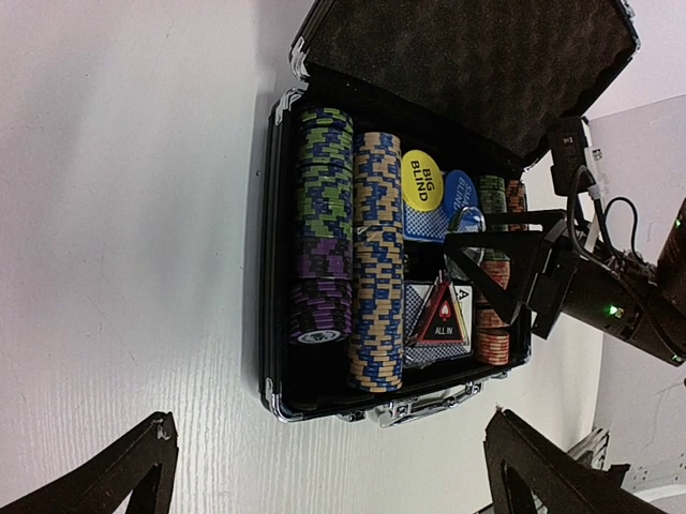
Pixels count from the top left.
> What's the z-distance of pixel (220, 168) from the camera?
22.6 cm.
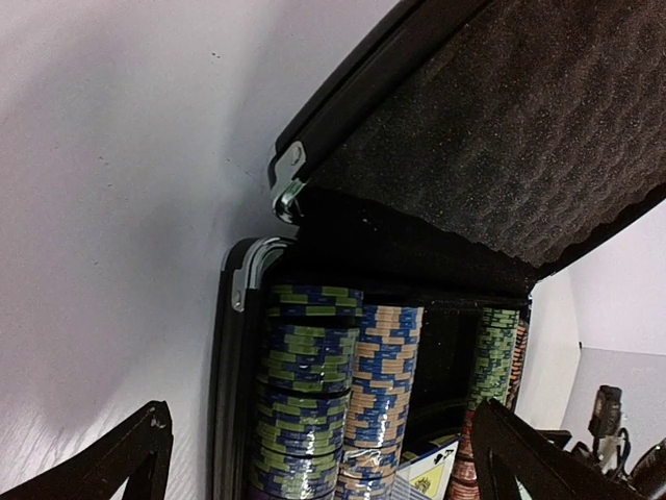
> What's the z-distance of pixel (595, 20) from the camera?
7.9 cm.
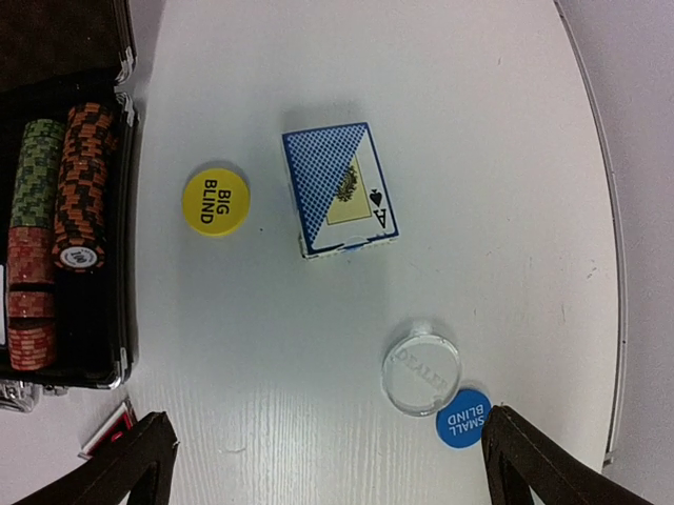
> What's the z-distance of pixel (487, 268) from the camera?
27.8 cm.
